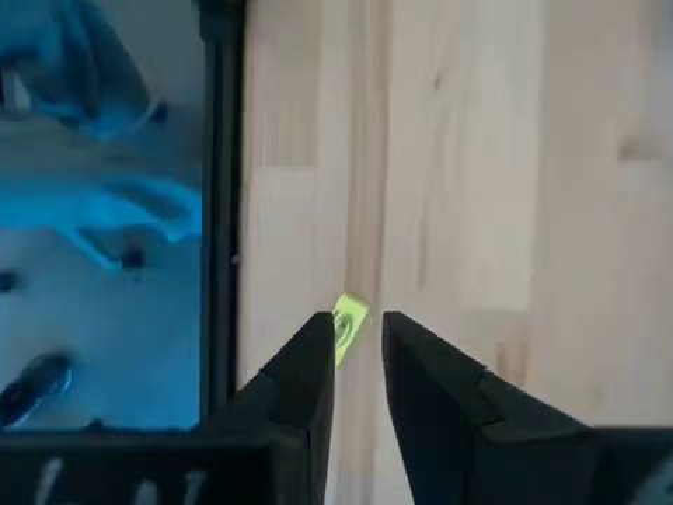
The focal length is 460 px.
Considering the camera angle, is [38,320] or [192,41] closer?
[192,41]

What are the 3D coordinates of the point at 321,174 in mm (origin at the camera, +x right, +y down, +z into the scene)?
(-10, -53, 311)

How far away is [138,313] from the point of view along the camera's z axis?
3.382 feet

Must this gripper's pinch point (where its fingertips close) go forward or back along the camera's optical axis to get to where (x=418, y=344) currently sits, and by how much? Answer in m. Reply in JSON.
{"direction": "back", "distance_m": 0.022}

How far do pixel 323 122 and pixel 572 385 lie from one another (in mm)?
240

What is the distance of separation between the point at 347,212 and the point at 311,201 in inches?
1.01

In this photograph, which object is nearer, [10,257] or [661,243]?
[661,243]

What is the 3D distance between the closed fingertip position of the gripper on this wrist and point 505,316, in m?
0.22

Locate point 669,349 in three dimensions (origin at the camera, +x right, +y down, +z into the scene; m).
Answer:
(0.210, 0.062, 0.288)

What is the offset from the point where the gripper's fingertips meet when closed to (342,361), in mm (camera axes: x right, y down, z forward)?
(-4, 59, 212)

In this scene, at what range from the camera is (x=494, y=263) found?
299mm

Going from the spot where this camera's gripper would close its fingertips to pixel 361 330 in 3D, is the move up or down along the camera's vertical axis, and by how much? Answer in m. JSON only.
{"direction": "down", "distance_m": 0.036}

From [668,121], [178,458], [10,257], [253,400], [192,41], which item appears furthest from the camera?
[10,257]

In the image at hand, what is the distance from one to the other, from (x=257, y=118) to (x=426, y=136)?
11.7 centimetres

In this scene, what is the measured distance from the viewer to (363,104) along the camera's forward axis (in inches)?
11.89

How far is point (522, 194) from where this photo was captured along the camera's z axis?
293mm

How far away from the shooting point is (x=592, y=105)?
282 millimetres

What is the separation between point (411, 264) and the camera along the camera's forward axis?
30.8cm

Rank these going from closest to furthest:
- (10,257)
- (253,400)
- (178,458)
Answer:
(178,458), (253,400), (10,257)

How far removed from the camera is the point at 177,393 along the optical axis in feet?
3.35

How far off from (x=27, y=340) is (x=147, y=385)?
340 millimetres

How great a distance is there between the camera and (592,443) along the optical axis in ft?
0.14

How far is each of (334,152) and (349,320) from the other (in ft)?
0.38

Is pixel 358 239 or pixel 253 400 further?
pixel 358 239

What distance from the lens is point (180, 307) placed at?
998 mm

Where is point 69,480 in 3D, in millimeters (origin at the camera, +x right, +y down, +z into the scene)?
(-20, 17, 34)

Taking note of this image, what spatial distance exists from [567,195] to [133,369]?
102.6 cm
